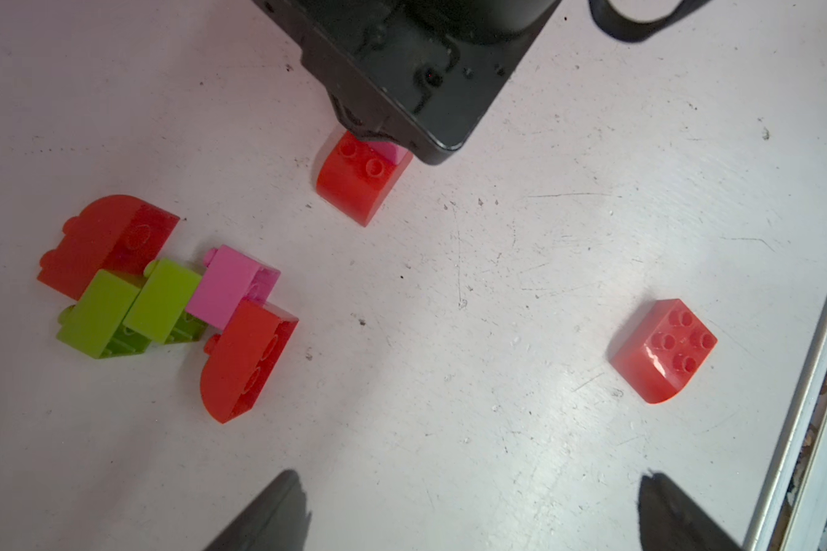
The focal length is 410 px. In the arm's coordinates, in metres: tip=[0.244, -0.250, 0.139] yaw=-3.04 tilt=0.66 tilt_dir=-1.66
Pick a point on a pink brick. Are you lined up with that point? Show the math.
Pink brick: pixel (237, 277)
Spot straight below the gripper: (431, 409)
Error right in the image ≈ -0.090 m
Error up in the image ≈ 0.059 m
Image right, in the arm's axes = (cos(yaw), sin(yaw)) = (cos(-3.04), sin(-3.04)) = (-0.995, -0.101)
Image up, in the arm's axes = (-sin(yaw), cos(yaw)) = (0.101, -0.995)
Move = error right · image right + error up · image up = -0.090 · (-0.995, -0.101) + 0.059 · (0.101, -0.995) = (0.096, -0.050) m
Target = tip + move = (0.244, -0.250) + (0.096, -0.050) = (0.340, -0.300) m
Length of the move = √(0.096² + (-0.050)²) = 0.108 m
Lined up (within 0.02 m)? 0.108 ≥ 0.02, so no
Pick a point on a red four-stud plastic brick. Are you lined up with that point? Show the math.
Red four-stud plastic brick: pixel (671, 341)
Spot straight below the gripper: (431, 409)
Error right in the image ≈ 0.126 m
Error up in the image ≈ 0.032 m
Image right, in the arm's axes = (cos(yaw), sin(yaw)) = (cos(-3.04), sin(-3.04)) = (-0.995, -0.101)
Image up, in the arm's axes = (-sin(yaw), cos(yaw)) = (0.101, -0.995)
Move = error right · image right + error up · image up = 0.126 · (-0.995, -0.101) + 0.032 · (0.101, -0.995) = (-0.122, -0.045) m
Target = tip + move = (0.244, -0.250) + (-0.122, -0.045) = (0.122, -0.295) m
Length of the move = √((-0.122)² + (-0.045)²) = 0.130 m
Lined up (within 0.02 m)? 0.130 ≥ 0.02, so no
